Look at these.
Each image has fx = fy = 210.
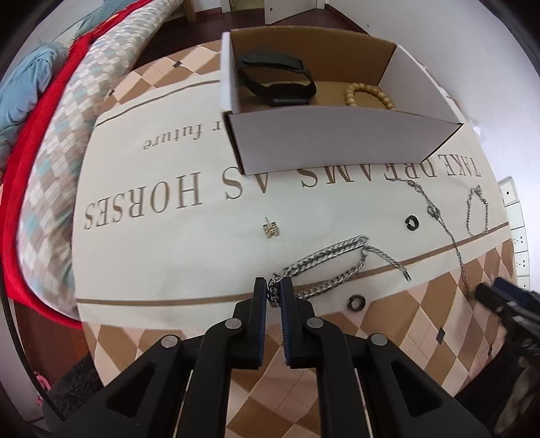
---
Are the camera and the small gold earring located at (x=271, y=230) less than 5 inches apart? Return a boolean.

False

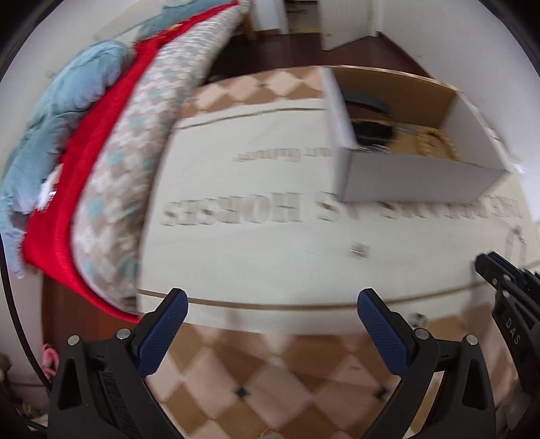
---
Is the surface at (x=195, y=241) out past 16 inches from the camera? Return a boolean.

False

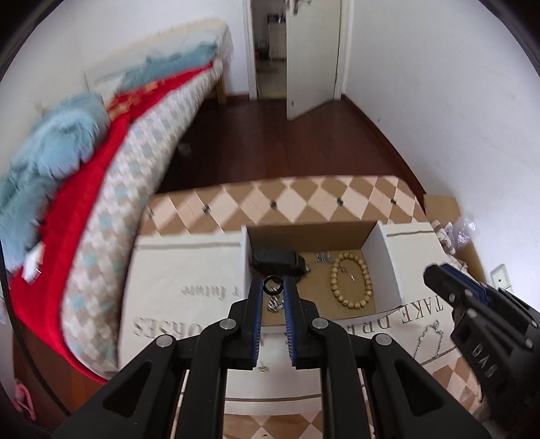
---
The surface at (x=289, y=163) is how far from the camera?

The camera is 45.0 inches from the surface at (x=289, y=163).

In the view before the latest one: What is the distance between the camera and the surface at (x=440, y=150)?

I'd say 7.1 inches.

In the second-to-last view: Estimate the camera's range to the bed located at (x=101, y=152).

9.8 inches.

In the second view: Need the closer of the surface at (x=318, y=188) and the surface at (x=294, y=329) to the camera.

The surface at (x=294, y=329) is nearer.

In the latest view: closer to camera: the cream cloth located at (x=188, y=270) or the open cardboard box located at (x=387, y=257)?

The open cardboard box is closer to the camera.

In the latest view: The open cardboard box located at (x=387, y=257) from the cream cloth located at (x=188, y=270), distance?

Close to 11.1 inches.

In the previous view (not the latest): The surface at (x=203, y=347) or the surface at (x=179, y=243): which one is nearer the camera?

The nearer one is the surface at (x=203, y=347).

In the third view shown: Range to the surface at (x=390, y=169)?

I'd say 44.7 inches.

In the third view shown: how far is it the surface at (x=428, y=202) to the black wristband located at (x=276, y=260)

It's about 29.0 inches.

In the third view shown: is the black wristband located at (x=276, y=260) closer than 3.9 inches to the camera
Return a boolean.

False

